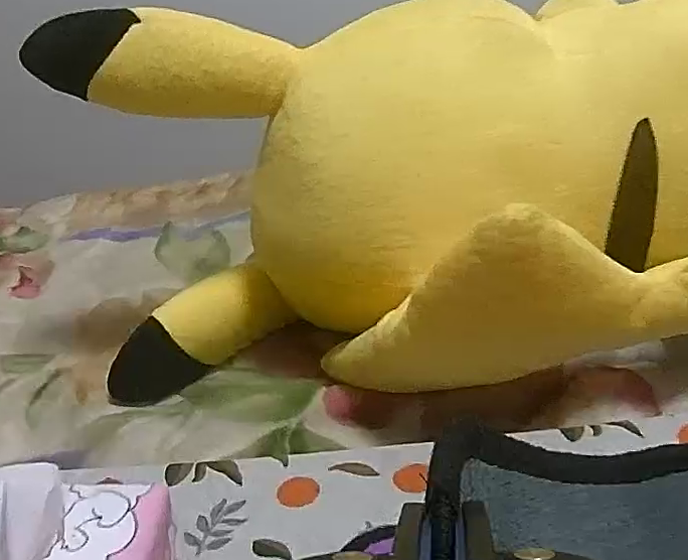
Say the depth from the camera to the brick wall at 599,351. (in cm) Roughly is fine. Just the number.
no brick wall in view

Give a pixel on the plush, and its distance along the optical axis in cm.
521,172, 40 cm

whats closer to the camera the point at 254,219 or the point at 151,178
point at 254,219

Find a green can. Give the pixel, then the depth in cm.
green can not visible

